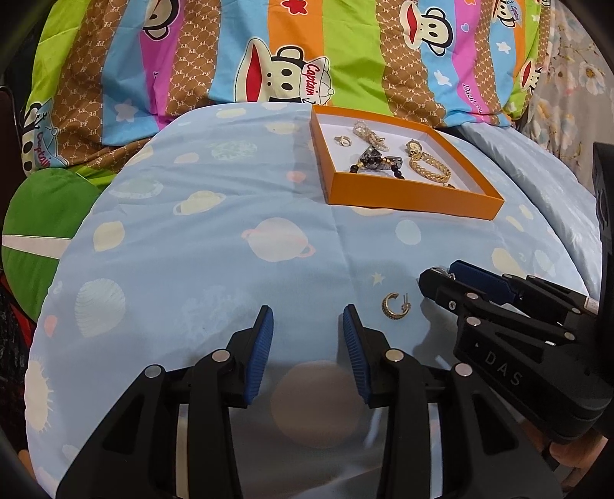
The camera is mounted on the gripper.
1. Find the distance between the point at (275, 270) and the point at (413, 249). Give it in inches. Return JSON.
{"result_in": 4.2}
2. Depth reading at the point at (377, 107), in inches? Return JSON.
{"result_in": 18.1}
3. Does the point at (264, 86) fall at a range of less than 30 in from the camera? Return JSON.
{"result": true}
